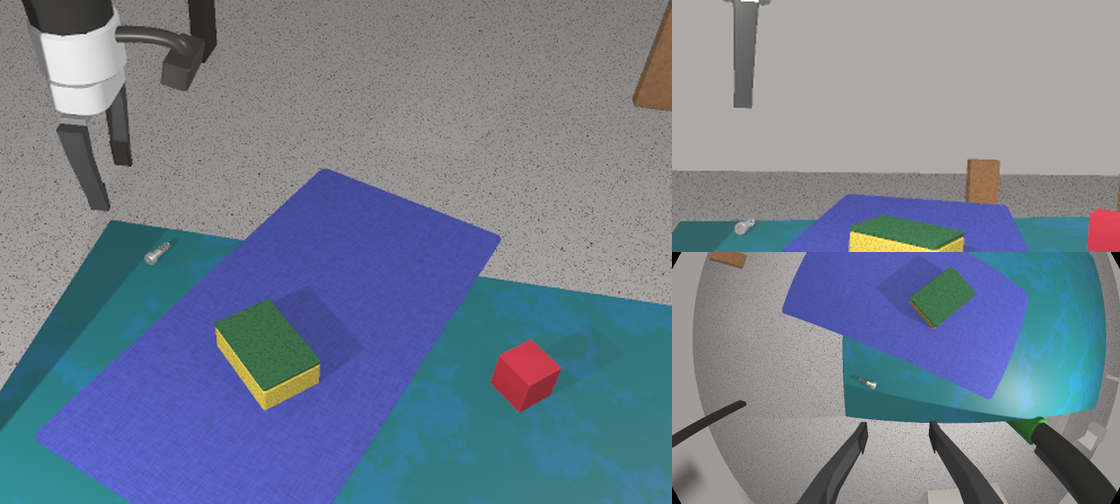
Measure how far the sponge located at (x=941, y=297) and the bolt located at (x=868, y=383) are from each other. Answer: Somewhere around 8.3 inches.
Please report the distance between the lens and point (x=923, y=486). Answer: That's 44.8 inches.
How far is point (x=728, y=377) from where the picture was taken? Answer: The camera is 42.4 inches from point (x=728, y=377).
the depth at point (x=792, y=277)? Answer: That's 31.9 inches.
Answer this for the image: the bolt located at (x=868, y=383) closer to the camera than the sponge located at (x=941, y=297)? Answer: No.
